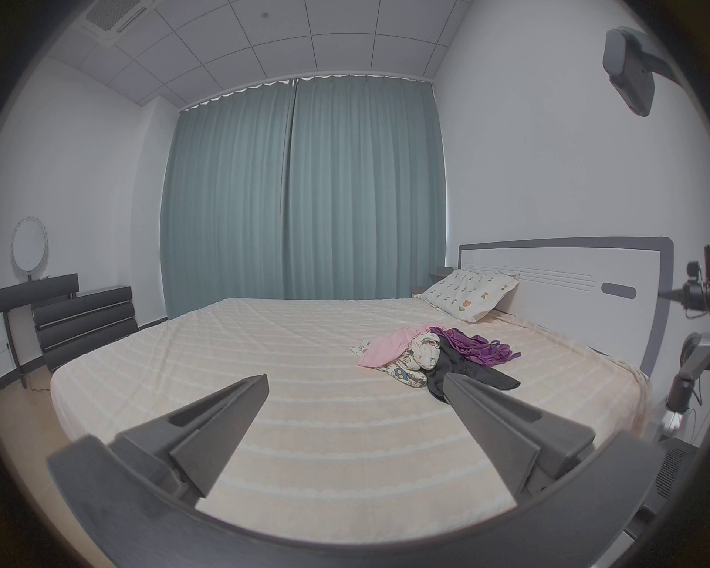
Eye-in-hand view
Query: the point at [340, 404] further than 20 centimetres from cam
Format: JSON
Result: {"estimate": true}
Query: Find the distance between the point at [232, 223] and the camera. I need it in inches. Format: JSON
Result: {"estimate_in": 69.0}
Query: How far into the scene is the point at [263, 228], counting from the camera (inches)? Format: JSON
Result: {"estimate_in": 69.5}
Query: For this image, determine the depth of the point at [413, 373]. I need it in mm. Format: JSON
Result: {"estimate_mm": 488}
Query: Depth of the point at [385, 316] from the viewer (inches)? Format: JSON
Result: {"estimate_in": 42.9}
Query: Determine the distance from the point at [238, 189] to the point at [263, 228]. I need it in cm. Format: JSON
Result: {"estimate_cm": 53.2}
